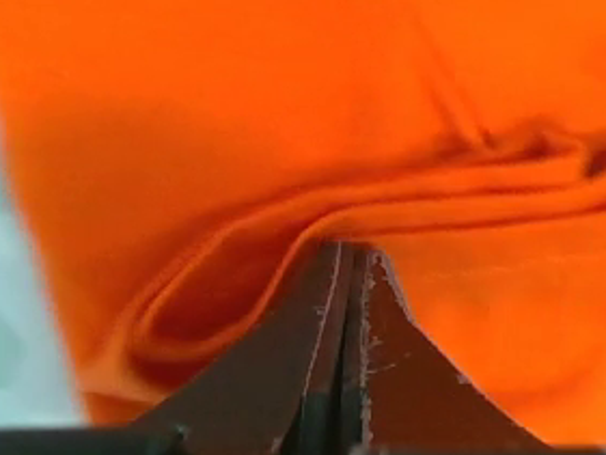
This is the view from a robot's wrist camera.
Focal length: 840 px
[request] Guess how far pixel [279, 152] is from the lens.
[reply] 145 mm from the camera.
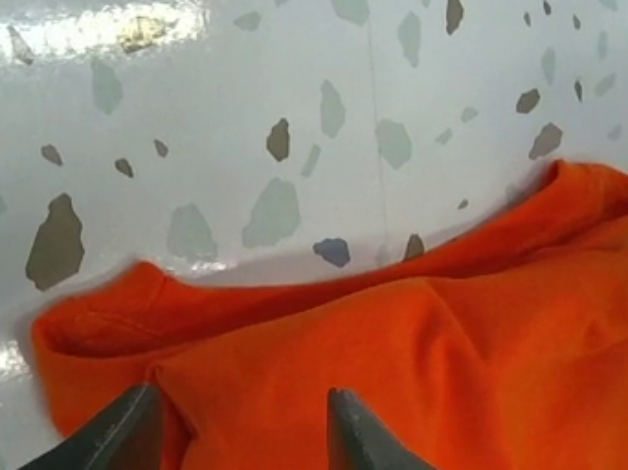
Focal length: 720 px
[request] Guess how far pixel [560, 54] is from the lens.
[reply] 290 mm from the camera.
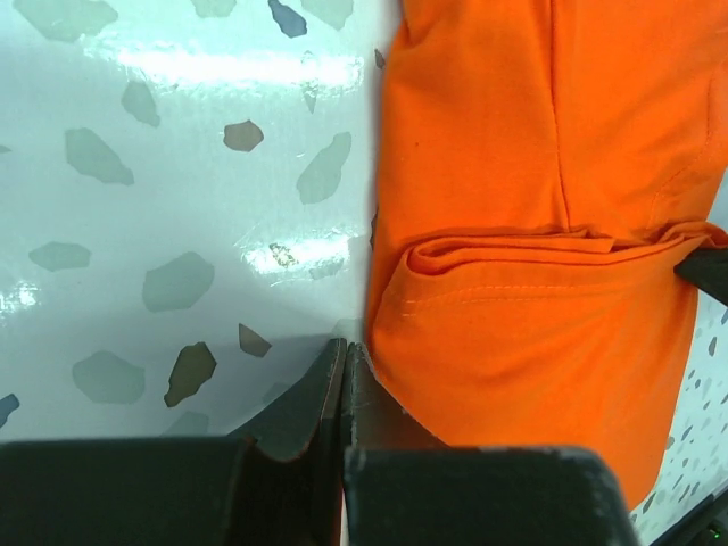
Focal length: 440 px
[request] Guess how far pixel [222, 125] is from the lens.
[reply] 112 mm from the camera.
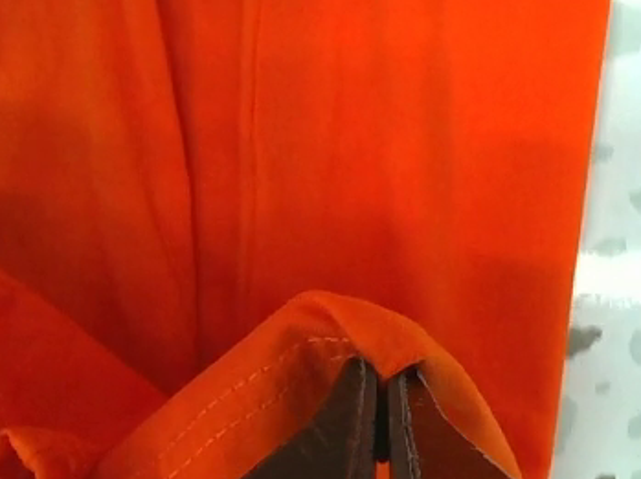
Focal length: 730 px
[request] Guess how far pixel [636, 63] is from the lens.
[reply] 197 mm from the camera.
